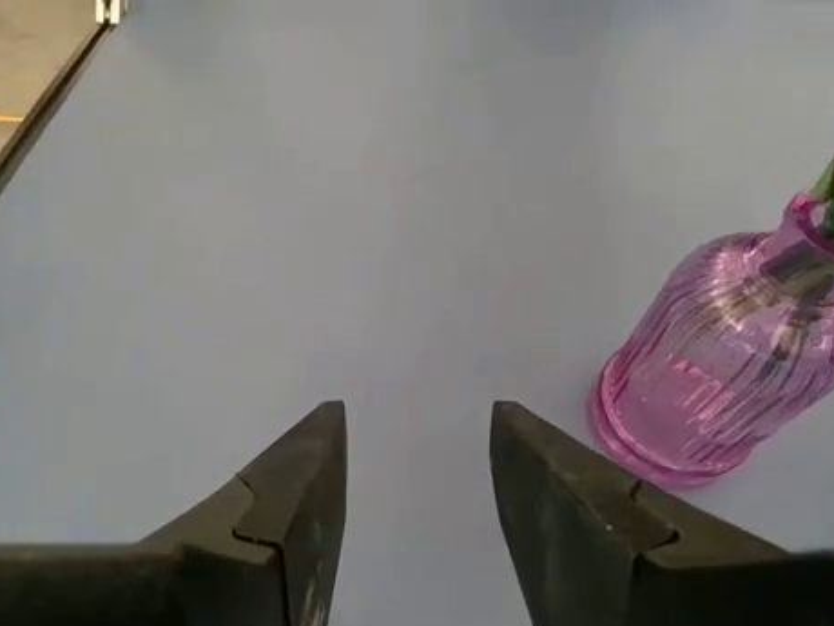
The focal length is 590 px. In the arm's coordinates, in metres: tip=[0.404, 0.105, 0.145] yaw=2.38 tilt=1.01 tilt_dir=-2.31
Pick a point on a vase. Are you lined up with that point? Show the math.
Vase: pixel (749, 338)
Spot straight below the gripper: (404, 603)
Error right in the picture ~ 0.105 m
Error up in the picture ~ 0.053 m
Picture right, in the arm's axes = (cos(yaw), sin(yaw)) = (cos(2.38), sin(2.38)) = (-0.724, 0.690)
Picture up, in the arm's axes = (-sin(yaw), cos(yaw)) = (-0.690, -0.724)
Move = error right * picture right + error up * picture up = 0.105 * (-0.724, 0.690) + 0.053 * (-0.690, -0.724) = (-0.113, 0.034) m
New position = tip + move = (0.404, 0.105) + (-0.113, 0.034) = (0.291, 0.139) m
Distance to move = sqrt((-0.113)**2 + 0.034**2) = 0.118 m
Lined up (within 0.02 m)? 0.118 >= 0.02, so no
